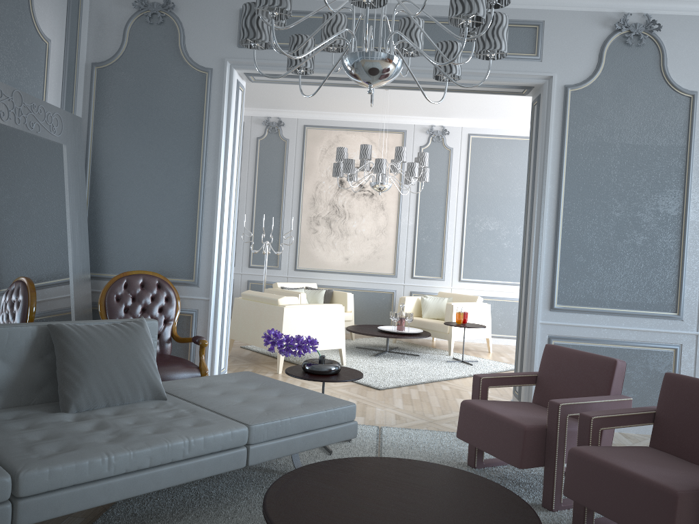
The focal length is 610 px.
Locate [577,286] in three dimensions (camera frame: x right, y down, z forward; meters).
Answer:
(1.45, 0.23, 3.85)

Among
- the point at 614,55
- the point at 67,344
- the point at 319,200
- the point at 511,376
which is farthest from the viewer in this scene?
the point at 319,200

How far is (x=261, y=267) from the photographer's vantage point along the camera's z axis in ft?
25.1

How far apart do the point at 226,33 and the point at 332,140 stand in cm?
366

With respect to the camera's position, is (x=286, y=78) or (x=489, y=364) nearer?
(x=286, y=78)

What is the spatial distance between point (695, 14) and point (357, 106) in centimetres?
395

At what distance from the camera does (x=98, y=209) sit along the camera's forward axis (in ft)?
13.3

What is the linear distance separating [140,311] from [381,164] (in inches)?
111

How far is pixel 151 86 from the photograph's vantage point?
158 inches

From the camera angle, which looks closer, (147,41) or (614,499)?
(614,499)

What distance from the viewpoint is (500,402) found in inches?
116

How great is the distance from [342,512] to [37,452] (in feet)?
3.09

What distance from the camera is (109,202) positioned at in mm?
4037

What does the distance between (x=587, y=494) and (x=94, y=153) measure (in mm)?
3519

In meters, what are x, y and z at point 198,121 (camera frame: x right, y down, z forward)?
(-0.99, -0.86, 4.00)

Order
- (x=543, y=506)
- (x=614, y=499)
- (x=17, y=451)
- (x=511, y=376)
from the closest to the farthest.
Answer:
1. (x=17, y=451)
2. (x=614, y=499)
3. (x=543, y=506)
4. (x=511, y=376)

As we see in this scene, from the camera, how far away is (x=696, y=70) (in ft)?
12.5

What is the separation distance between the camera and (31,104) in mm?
3368

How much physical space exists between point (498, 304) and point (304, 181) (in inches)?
113

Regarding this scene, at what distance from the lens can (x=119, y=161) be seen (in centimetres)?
403

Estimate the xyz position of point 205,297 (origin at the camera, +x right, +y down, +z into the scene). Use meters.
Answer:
(-0.95, 0.30, 4.00)

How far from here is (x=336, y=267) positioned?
760cm

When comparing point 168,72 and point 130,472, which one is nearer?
point 130,472
